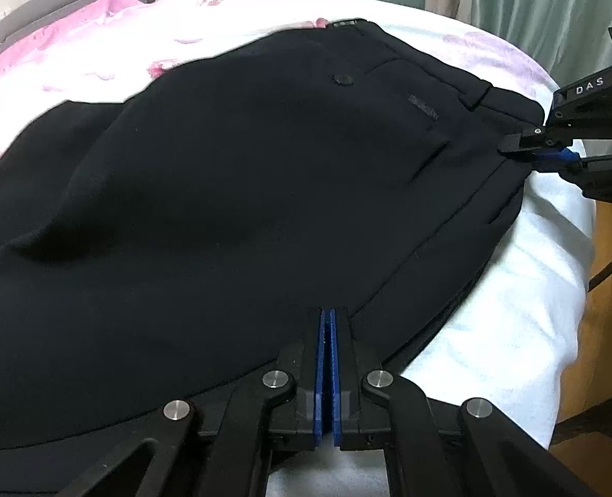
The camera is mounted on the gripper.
Looking at this photo, what's the depth of the spot at (208, 30)? Tell me briefly.
=> It's 36.4 cm away.
From where the camera stands, is the spot at (537, 341) or the spot at (357, 104) closer? Tell me briefly.
=> That would be the spot at (537, 341).
Now determine: the spot at (198, 316) or the spot at (324, 477), which is farther from the camera? Tell me briefly.
=> The spot at (198, 316).
Compute the depth of the spot at (195, 394) in camera coordinates. Tell me briefly.
=> Its depth is about 11.5 cm.
Depth of the spot at (518, 384) from the viewer? Tell me briefly.
=> About 11.1 cm from the camera.
